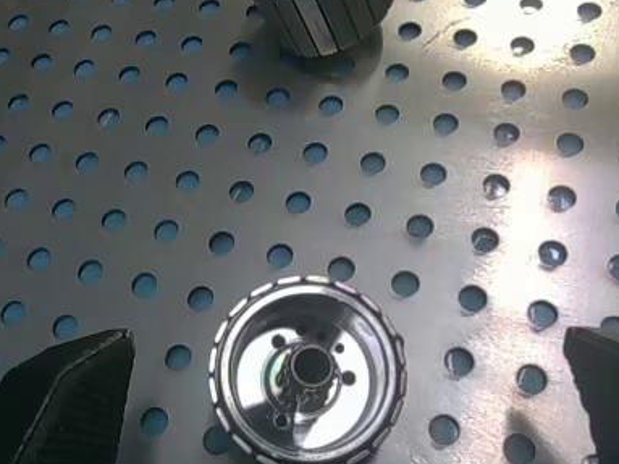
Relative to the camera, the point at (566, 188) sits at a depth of 15 cm.
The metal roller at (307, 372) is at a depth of 11 cm.
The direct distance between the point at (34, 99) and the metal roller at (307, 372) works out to 12 cm.
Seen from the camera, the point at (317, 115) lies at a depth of 17 cm.
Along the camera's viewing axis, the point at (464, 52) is 17 cm out.
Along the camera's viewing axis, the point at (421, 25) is 18 cm out.
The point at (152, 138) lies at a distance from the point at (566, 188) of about 10 cm.
